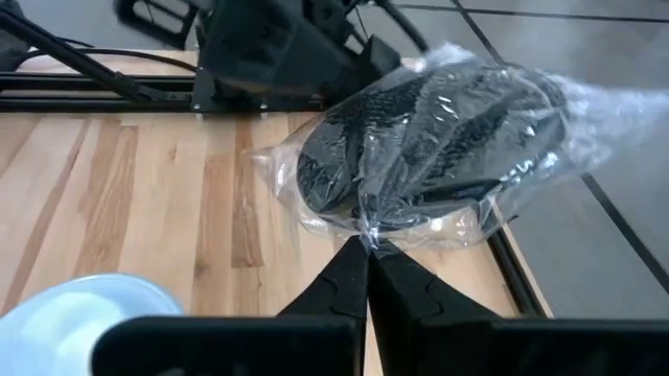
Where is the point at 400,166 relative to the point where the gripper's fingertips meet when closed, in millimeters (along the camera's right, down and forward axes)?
(12, -27, 9)

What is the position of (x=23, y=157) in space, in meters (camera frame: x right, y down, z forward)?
(-0.444, -0.046, 0.477)

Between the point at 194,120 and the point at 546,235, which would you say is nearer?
the point at 194,120

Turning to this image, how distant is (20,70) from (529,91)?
759 mm

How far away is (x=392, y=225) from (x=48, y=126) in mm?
621

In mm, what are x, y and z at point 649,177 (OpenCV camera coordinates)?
(1853, -75, 1980)

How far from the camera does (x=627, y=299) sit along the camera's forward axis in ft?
4.82

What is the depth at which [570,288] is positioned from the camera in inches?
57.41

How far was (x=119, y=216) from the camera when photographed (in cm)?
44.1

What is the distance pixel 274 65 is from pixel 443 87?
0.08m

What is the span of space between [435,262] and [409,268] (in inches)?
16.09

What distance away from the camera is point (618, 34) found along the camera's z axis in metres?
3.14

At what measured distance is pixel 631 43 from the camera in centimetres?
305.9

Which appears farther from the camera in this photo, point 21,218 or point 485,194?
point 21,218

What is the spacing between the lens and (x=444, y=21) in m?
2.89

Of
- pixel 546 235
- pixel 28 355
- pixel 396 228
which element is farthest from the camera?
pixel 546 235

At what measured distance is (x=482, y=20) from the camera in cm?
298.8

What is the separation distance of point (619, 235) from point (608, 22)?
2.79 m

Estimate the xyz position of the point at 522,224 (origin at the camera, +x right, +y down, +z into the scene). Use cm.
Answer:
(91.0, 16.8, 164.4)

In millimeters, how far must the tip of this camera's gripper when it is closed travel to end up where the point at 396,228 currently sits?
11

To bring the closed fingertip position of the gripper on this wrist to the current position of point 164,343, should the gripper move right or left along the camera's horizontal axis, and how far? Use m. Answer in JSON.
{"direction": "left", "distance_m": 0.029}

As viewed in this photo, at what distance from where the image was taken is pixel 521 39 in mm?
2866

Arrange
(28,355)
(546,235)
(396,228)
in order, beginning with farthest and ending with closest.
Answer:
1. (546,235)
2. (28,355)
3. (396,228)

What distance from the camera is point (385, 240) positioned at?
10.1cm

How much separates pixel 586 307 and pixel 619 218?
64.0 centimetres

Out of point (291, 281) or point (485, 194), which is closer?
point (485, 194)

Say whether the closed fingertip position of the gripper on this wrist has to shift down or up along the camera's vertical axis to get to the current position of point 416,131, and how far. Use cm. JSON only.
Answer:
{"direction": "up", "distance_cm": 4.0}
